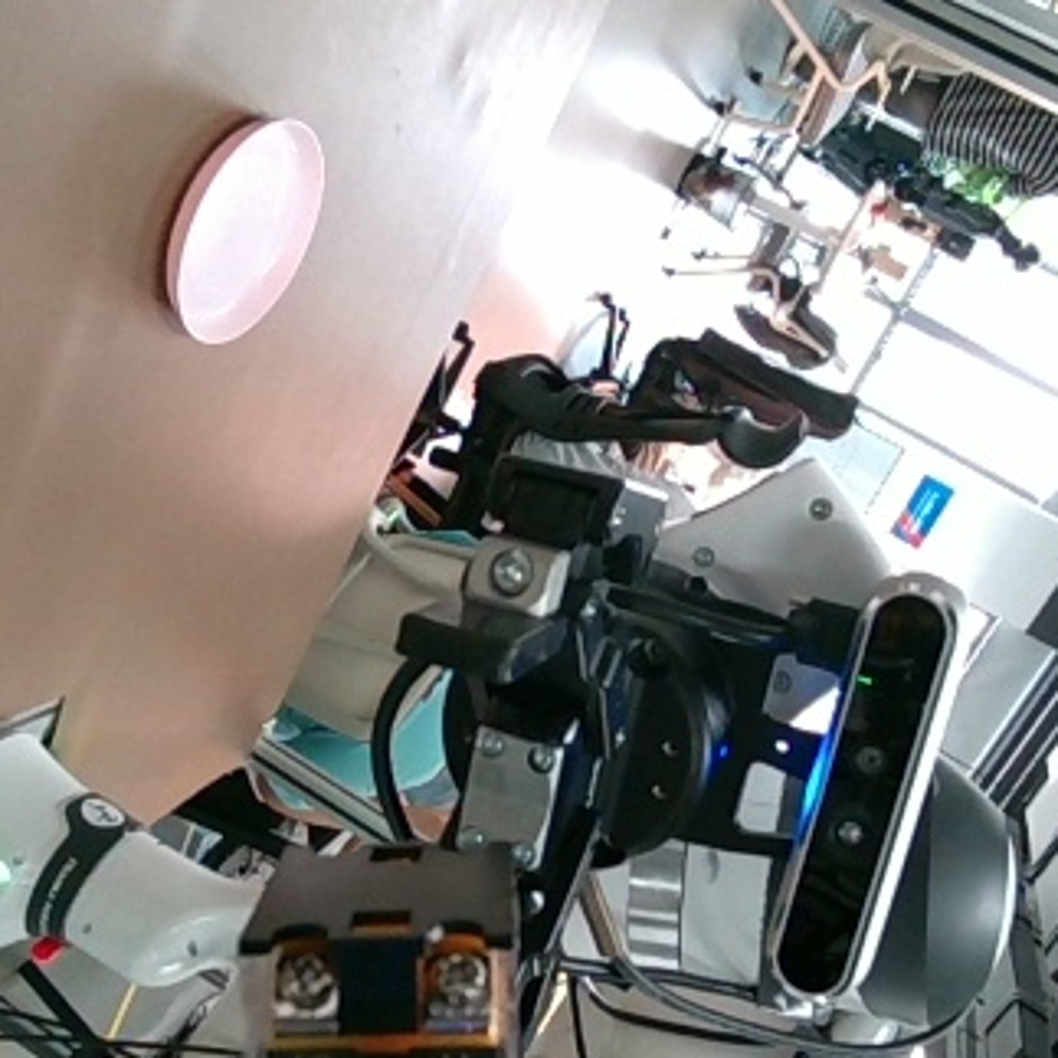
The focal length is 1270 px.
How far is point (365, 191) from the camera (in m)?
1.171
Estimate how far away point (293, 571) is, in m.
1.550
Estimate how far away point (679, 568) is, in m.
0.368
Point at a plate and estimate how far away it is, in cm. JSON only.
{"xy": [250, 211], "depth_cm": 98.6}
